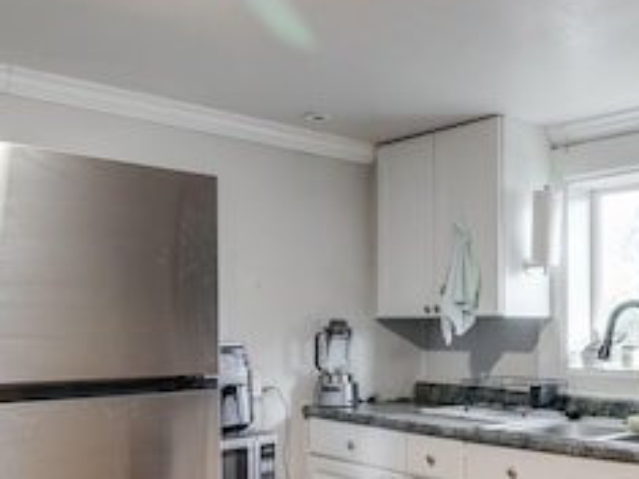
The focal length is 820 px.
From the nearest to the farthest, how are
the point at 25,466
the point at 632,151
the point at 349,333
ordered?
the point at 25,466 → the point at 632,151 → the point at 349,333

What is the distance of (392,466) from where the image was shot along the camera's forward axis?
310cm

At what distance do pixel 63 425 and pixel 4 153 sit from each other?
0.64 meters

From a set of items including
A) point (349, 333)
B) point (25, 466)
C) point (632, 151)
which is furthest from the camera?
point (349, 333)

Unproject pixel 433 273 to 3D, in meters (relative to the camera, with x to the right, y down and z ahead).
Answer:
(0.50, 0.15, 3.55)

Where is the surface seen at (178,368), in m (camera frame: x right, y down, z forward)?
(-0.36, 0.35, 2.32)

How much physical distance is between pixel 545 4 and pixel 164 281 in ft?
4.11

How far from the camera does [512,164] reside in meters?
3.33

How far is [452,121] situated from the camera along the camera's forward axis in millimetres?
3493

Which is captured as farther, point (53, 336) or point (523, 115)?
point (523, 115)

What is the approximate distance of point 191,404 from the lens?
2329 millimetres

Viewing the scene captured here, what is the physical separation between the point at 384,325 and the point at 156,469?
1895 millimetres

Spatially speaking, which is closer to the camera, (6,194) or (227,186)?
(6,194)

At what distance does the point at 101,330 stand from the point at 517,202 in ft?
5.82

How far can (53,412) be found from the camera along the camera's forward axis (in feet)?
6.99

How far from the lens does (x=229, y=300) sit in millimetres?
3529

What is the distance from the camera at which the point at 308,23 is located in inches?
98.7

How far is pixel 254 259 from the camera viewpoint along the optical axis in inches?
143

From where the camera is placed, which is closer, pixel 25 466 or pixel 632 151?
pixel 25 466

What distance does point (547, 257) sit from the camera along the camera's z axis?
3.35 m

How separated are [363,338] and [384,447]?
32.4 inches

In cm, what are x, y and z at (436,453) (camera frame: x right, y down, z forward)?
(42, 77, 290)

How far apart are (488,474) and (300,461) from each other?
3.76ft
